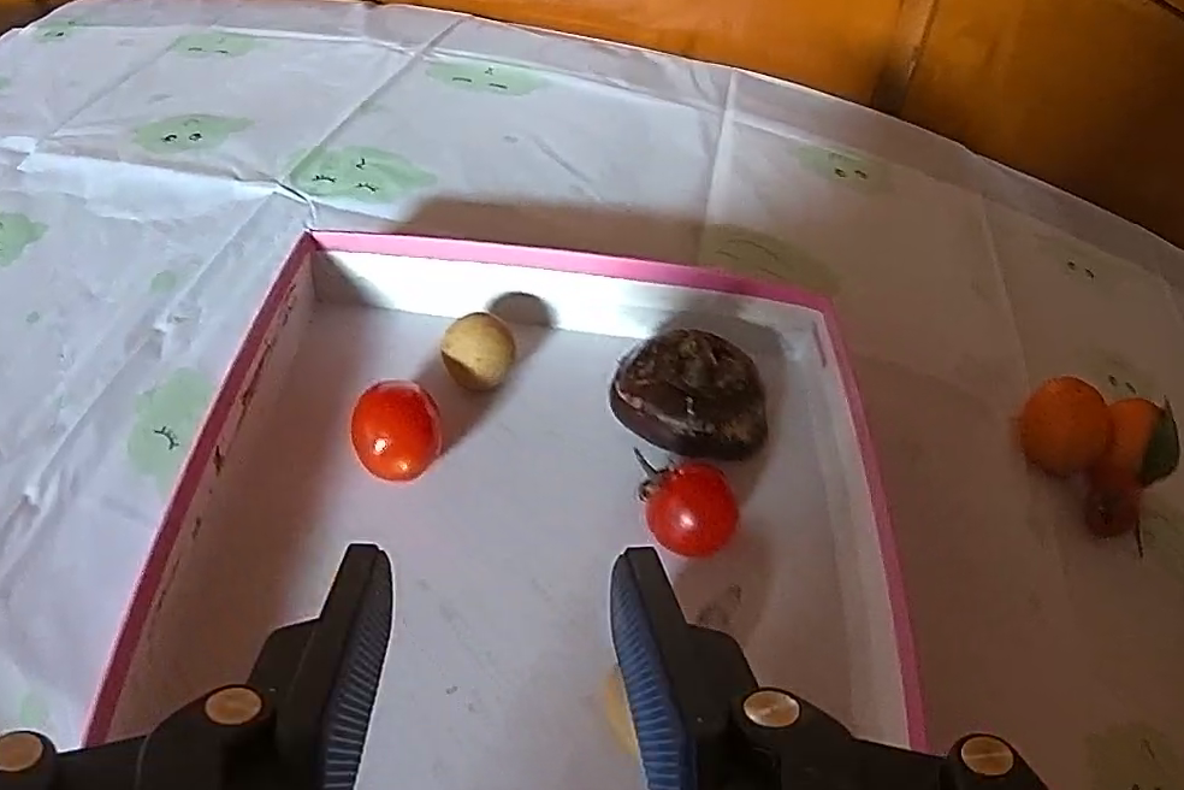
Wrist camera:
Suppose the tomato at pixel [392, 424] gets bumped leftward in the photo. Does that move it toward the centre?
no
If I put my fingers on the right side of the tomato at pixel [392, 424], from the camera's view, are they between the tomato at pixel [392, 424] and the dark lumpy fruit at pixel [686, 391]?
yes
